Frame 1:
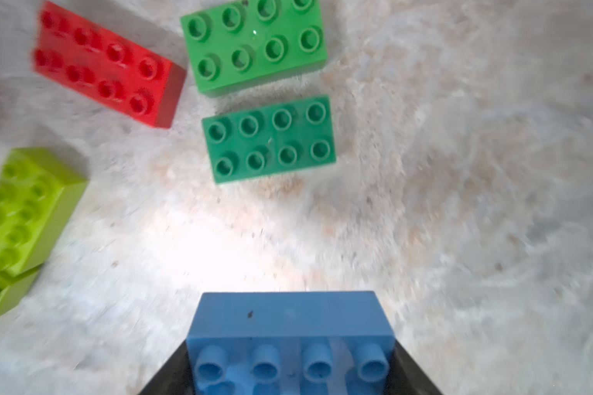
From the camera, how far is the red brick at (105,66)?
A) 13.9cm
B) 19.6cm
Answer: A)
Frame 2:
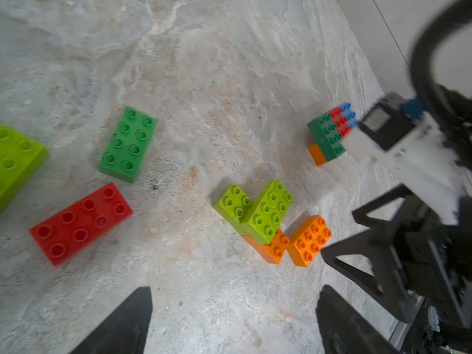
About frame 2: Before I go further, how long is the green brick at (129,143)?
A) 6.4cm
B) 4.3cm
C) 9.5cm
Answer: A)
